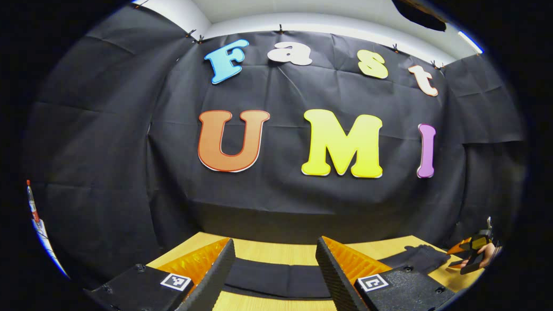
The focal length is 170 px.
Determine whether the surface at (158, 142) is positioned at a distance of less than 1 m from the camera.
Yes

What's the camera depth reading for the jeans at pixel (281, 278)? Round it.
Approximately 0.35 m

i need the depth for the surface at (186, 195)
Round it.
Approximately 0.63 m

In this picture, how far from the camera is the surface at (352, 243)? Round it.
Approximately 0.59 m

